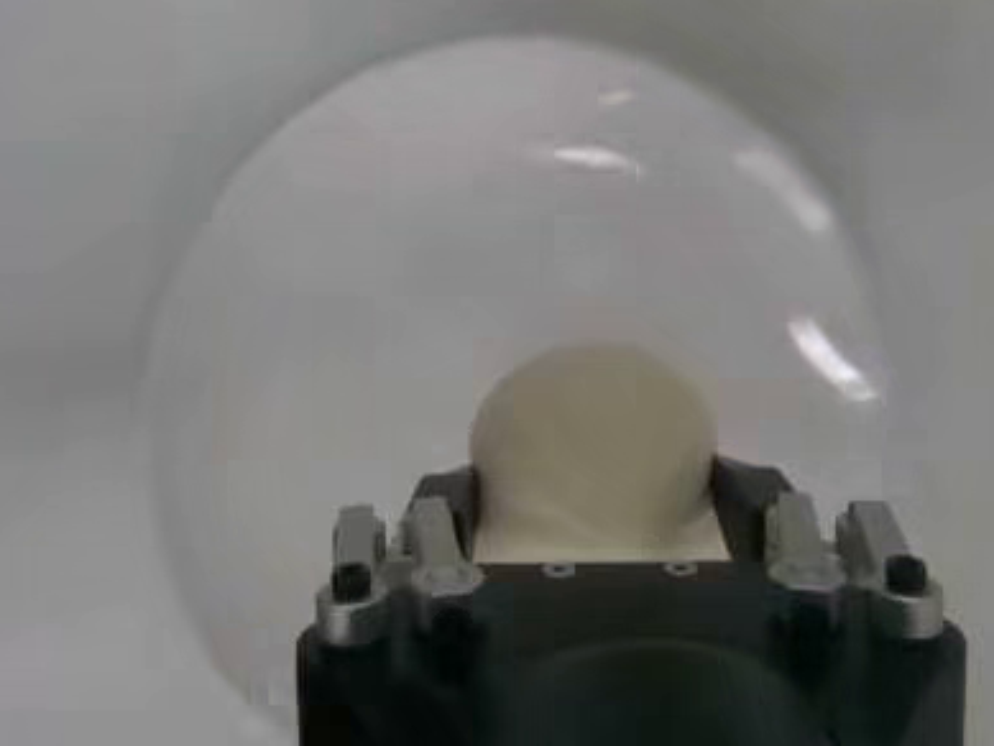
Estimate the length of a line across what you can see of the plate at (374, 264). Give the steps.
Physical span ≈ 29.3 cm
Opposite edges: (154, 461), (823, 207)
Span in pixels = sqrt((823 - 154)^2 + (461 - 207)^2) = 716 px
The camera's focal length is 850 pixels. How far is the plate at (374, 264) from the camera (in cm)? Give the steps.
Depth = focal length * physical span / span in pixels = 850 * 29.3 / 716 = 34.8 cm
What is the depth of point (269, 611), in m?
0.332
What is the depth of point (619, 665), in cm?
13.5
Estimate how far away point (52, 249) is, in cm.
32.0
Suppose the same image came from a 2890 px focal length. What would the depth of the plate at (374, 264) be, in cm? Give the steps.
Depth = focal length * physical span / span in pixels = 2890 * 29.3 / 716 = 118.3 cm
